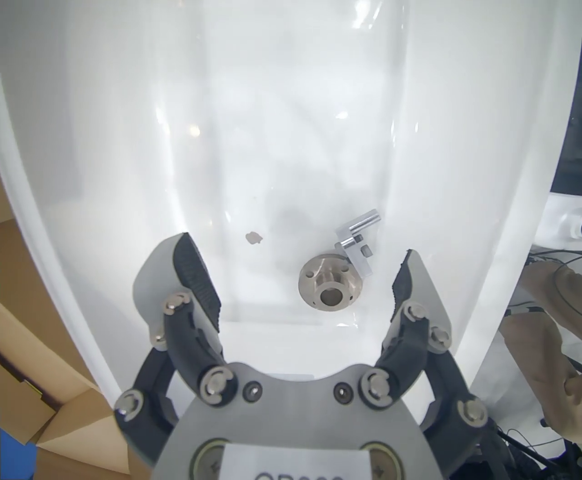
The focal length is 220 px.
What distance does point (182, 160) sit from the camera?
160 mm

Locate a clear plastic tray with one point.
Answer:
(292, 135)

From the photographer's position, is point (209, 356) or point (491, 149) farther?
point (491, 149)

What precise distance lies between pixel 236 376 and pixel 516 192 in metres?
0.222

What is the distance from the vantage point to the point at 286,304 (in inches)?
8.10

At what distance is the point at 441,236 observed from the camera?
17.0 centimetres

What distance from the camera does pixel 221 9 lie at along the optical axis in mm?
123

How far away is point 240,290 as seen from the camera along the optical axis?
203 millimetres

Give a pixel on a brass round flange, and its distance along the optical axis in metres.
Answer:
[330, 288], 0.177 metres

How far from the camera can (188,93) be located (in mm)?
143

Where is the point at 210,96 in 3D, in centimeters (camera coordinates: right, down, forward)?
(-5.2, -9.8, 14.3)

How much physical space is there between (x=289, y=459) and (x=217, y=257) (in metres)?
0.161

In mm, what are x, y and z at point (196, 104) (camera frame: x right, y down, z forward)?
(-62, -94, 145)

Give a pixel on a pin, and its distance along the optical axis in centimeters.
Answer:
(358, 240), 17.6 centimeters

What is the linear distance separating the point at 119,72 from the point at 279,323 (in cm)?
23.7

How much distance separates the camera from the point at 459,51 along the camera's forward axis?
122mm

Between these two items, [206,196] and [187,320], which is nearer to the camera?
[187,320]

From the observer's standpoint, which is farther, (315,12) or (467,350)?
(467,350)

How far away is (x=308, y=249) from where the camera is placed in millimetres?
182

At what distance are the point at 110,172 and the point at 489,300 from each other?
0.327m
